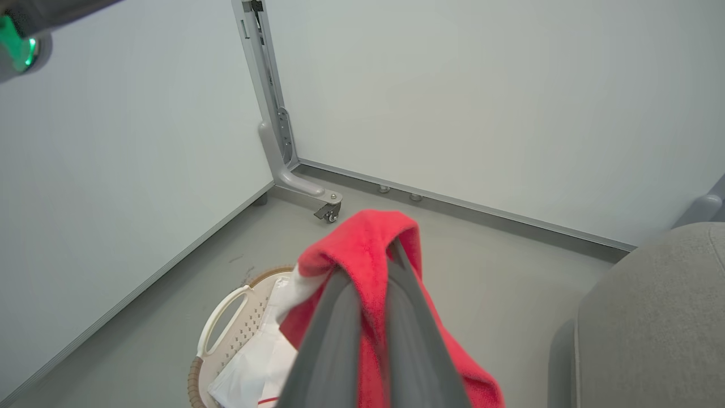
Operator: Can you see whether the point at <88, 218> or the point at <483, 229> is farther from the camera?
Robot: the point at <483, 229>
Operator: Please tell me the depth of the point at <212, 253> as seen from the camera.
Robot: 70.4 cm
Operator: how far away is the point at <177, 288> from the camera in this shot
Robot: 62.5 cm
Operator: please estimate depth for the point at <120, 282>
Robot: 49.3 cm
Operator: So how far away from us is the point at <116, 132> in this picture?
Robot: 42.7 cm
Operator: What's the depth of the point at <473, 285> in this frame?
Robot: 60.5 cm
